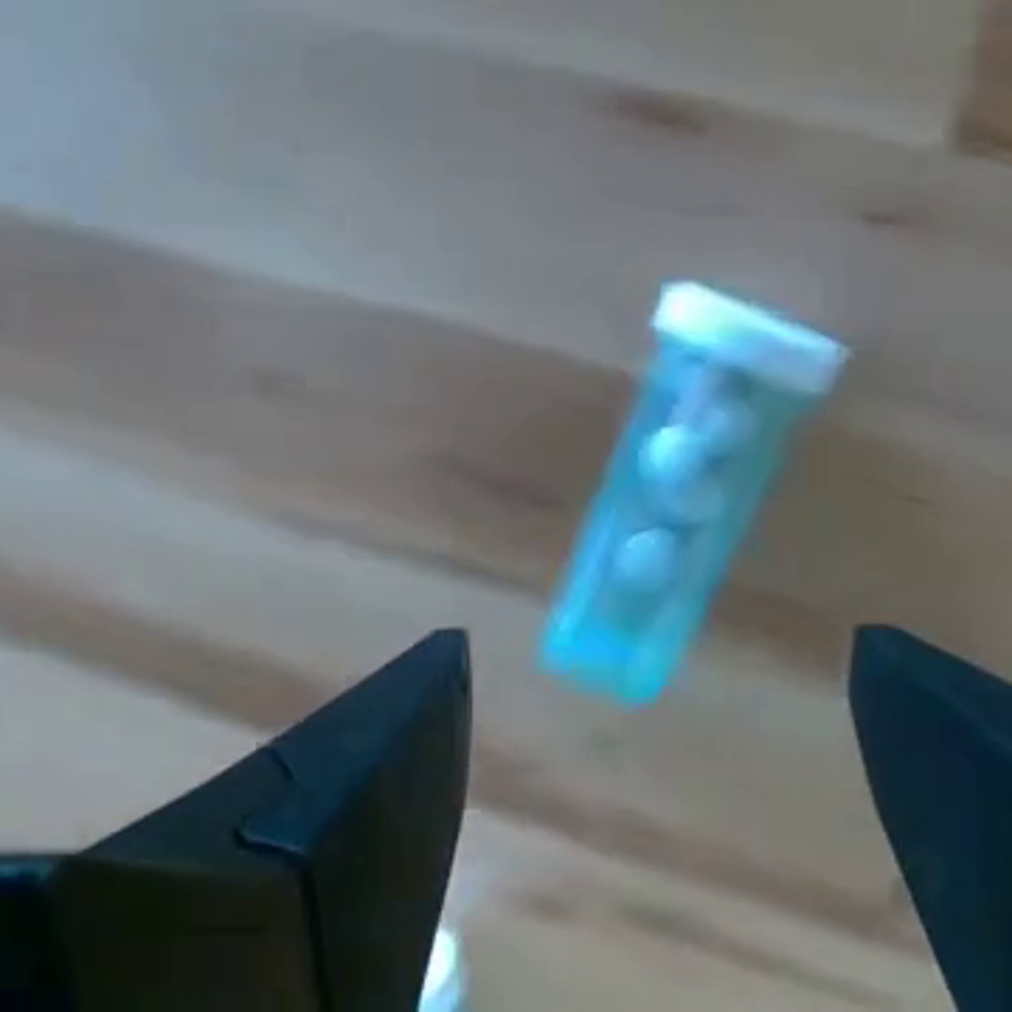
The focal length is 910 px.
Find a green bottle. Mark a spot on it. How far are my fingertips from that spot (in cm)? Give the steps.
Where the fingertips would meet: pixel (676, 660), depth: about 10.9 cm
Green bottle: pixel (678, 524), depth: about 15.5 cm
Ahead = object depth - fingertip depth = 15.5 - 10.9 = 4.6 cm
Right of the fingertips: about 0.5 cm
Down from the fingertips: about -1.5 cm
Total distance = sqrt(ahead^2 + right^2 + down^2) = sqrt(4.6^2 + 0.5^2 + (-1.5)^2) = 4.9 cm
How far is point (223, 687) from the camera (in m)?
0.180
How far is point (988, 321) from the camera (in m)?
0.139
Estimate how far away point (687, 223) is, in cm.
14.5
